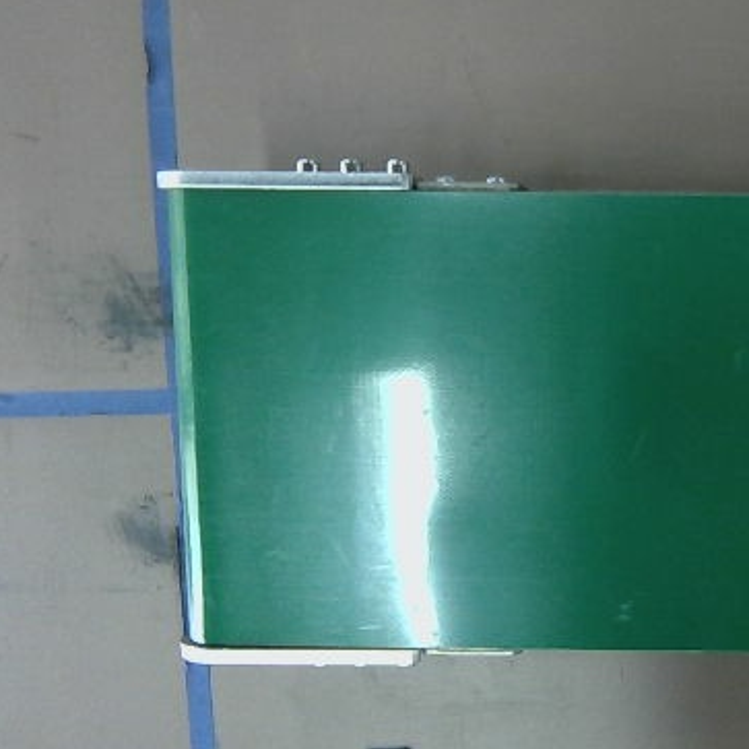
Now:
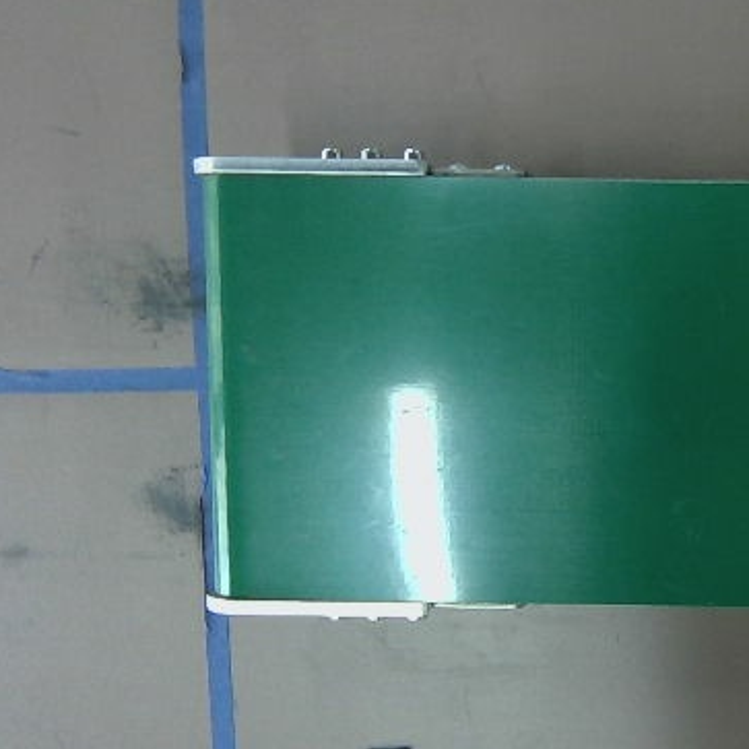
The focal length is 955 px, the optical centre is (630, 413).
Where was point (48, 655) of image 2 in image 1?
[18, 692]
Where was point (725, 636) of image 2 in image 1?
[734, 670]
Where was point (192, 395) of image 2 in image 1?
[166, 418]
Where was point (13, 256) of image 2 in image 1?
out of view
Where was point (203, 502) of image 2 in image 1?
[179, 532]
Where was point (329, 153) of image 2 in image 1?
[305, 165]
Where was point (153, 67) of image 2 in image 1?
[117, 67]
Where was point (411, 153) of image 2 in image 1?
[395, 165]
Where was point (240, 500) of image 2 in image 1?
[213, 540]
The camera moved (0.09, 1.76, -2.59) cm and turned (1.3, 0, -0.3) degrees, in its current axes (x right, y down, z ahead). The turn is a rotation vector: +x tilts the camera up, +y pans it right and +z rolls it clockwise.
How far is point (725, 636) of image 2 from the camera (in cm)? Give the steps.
Same point in image 1: (734, 670)
Lens distortion: small
Corrected for the turn = (734, 670) rotated by (-1.3, 0, 0.3) degrees = (733, 694)
Disparity in y = 694 − 636 = 58 px
Pixels from centre = 694 − 413 = 281 px
Depth = (focal length × move down − pixels from centre × move ahead) / disparity = (955 × 1.76 − 281 × (-2.59)) / 58 = (1680.8 − (-727.79)) / 58 = 2408.59 / 58 = 41.5 cm
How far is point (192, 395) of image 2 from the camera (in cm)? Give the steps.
Same point in image 1: (166, 418)
Lens distortion: small
Corrected for the turn = (166, 418) rotated by (-1.3, 0, 0.3) degrees = (166, 437)
Disparity in y = 437 − 395 = 42 px
Pixels from centre = 437 − 413 = 24 px
Depth = (focal length × move down − pixels from centre × move ahead) / disparity = (955 × 1.76 − 24 × (-2.59)) / 42 = (1680.8 − (-62.16)) / 42 = 1742.96 / 42 = 41.5 cm
